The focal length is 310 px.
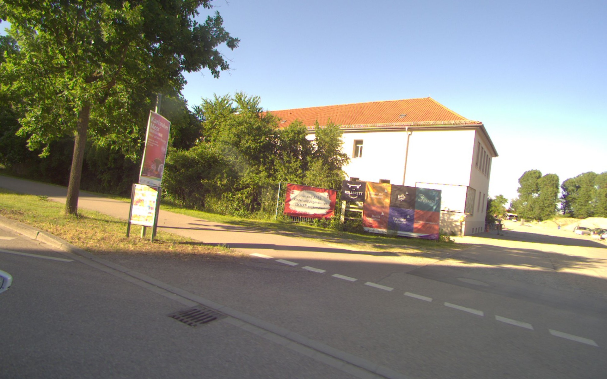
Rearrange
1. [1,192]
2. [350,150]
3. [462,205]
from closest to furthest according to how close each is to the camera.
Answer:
[1,192] → [462,205] → [350,150]

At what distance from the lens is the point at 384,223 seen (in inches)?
625

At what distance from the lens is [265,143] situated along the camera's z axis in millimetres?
17661

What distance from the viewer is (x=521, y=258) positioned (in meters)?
13.8

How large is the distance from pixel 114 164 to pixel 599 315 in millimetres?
23868

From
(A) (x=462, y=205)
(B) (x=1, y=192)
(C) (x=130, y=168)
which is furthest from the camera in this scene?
(A) (x=462, y=205)

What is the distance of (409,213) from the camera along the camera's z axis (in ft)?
52.5

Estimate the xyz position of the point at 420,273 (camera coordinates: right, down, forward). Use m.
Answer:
(2.86, 1.78, 7.70)

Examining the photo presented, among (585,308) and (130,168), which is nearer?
(585,308)

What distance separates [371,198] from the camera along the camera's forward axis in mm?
15956

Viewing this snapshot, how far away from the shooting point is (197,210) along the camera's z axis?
17.6 meters

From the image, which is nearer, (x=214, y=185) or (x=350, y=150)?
(x=214, y=185)

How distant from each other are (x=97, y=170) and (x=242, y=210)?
39.7 feet

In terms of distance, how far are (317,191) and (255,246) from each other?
7607 mm

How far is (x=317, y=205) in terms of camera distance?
1558cm

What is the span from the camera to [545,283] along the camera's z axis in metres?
8.45

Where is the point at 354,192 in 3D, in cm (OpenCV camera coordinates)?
(252, -28, 1592)

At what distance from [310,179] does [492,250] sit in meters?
9.93

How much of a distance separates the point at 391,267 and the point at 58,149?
23623mm

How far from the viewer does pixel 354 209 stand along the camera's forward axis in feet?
57.3

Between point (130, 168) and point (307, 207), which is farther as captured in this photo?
point (130, 168)

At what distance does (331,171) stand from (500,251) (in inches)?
403

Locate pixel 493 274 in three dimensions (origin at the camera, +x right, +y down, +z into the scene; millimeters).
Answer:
(5364, 2086, 8845)
